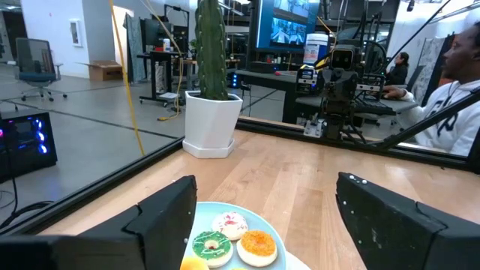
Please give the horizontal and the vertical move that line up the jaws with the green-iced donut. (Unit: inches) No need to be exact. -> left by 2 in / down by 7 in
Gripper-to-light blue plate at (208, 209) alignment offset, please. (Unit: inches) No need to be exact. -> left by 2 in / down by 7 in
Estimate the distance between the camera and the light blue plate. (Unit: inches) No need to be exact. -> about 14 in
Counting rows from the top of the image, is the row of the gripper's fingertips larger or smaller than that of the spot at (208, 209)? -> smaller
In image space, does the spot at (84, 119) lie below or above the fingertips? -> above
